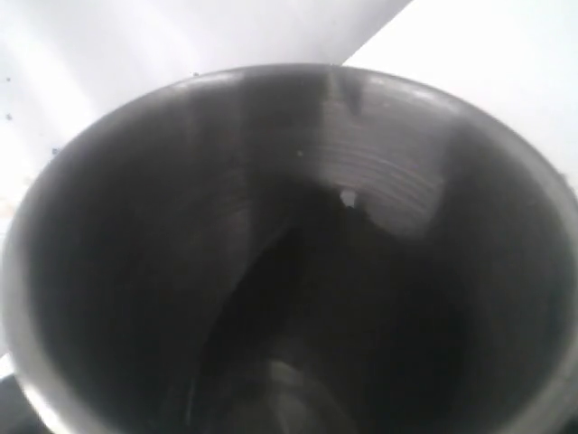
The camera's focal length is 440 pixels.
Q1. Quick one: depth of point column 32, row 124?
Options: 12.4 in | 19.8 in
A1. 19.8 in

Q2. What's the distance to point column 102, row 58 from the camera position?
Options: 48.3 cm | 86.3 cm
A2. 48.3 cm

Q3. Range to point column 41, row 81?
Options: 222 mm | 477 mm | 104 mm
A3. 477 mm

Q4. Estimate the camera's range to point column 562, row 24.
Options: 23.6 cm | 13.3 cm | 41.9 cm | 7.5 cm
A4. 41.9 cm

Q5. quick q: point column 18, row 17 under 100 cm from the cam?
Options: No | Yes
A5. Yes

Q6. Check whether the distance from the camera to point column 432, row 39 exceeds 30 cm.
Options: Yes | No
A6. Yes

